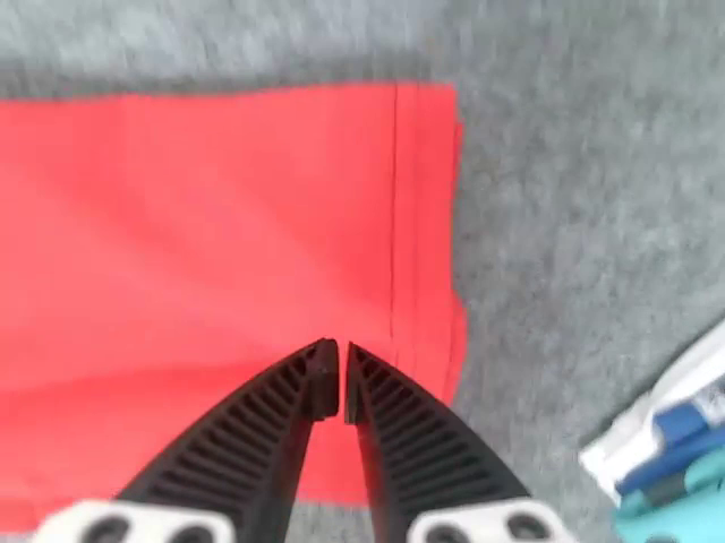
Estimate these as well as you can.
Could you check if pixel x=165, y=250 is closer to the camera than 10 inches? Yep.
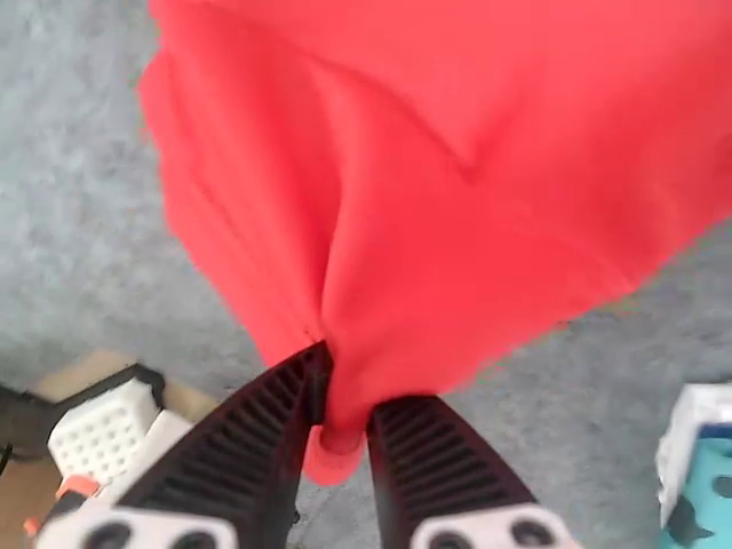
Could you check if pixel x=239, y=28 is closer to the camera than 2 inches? Nope.
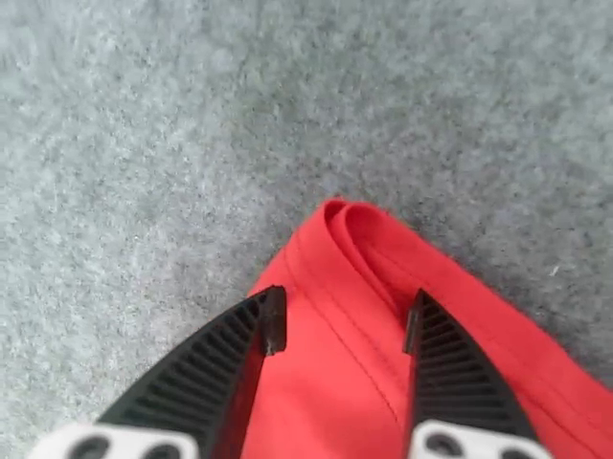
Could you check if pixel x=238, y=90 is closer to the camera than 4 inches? Nope.
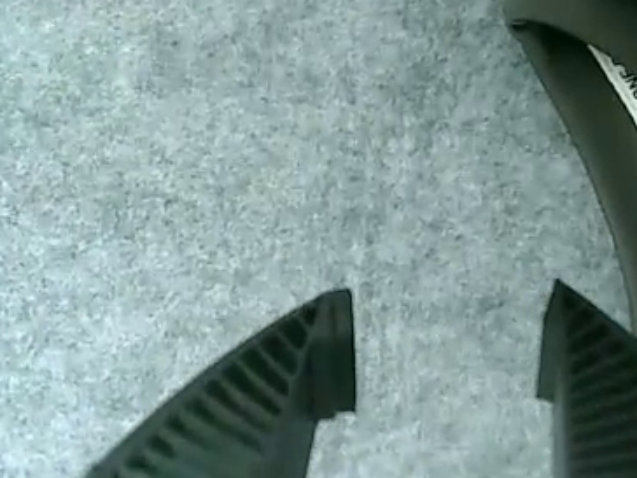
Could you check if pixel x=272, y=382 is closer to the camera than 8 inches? Yep.
